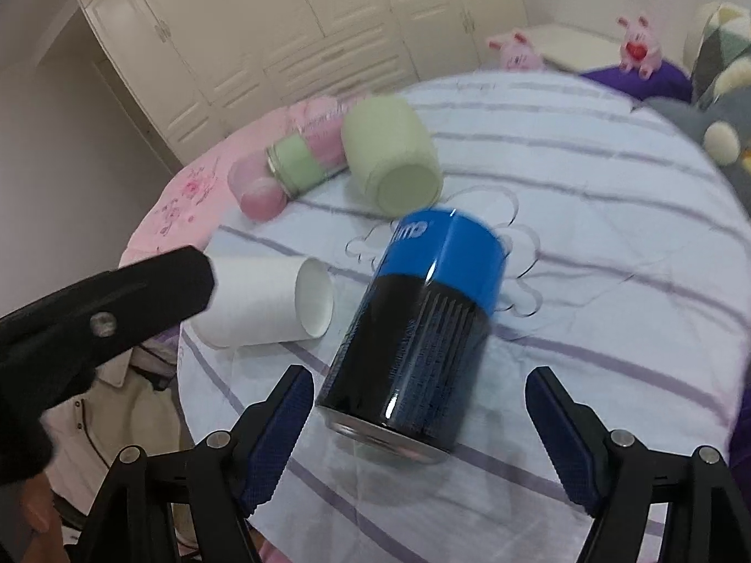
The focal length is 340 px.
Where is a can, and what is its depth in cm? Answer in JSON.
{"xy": [397, 387], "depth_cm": 12.3}
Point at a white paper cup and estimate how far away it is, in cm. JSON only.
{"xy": [266, 300], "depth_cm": 18.9}
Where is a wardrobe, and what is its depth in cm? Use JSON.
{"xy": [300, 32], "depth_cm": 139.5}
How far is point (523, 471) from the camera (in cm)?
12.9
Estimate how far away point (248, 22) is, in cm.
125.8
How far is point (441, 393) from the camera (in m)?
0.128
